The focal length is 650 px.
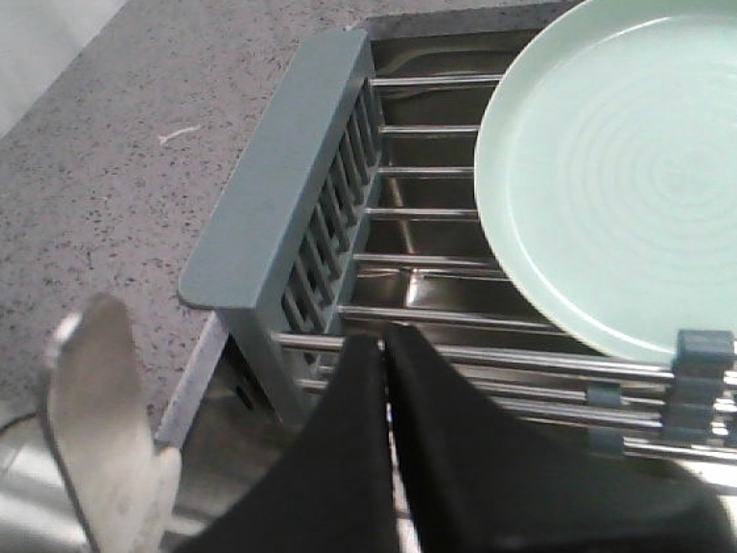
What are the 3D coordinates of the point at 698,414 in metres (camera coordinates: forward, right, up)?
(0.217, 0.108, -0.045)

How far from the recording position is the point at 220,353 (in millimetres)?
236

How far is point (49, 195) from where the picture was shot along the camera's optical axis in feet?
1.048

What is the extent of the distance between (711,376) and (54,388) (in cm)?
18.3

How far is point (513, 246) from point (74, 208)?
0.675 ft

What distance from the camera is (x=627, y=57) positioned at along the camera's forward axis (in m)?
0.303

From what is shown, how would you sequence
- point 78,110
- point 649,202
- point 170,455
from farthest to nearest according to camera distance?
point 78,110, point 649,202, point 170,455

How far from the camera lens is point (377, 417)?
0.092 m

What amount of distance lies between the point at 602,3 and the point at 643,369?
17.5cm

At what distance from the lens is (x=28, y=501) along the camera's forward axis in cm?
13.8

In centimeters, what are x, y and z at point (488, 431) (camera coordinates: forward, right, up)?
(8.8, 1.6, -2.1)

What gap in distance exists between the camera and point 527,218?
0.973 feet

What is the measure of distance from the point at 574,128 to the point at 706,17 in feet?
0.241

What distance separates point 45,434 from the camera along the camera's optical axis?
12.8 centimetres

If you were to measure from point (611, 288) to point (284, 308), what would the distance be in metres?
0.138

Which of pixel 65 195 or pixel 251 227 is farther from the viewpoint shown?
pixel 65 195

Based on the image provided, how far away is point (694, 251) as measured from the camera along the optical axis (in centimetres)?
28.0

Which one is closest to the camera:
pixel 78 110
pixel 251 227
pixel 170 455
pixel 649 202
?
pixel 170 455

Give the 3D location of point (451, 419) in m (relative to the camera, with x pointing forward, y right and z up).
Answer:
(0.091, 0.011, -0.020)

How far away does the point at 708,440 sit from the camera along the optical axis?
22.6cm

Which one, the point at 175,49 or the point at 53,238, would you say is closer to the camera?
the point at 53,238

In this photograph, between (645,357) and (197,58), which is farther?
(197,58)

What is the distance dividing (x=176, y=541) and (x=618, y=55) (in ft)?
0.950
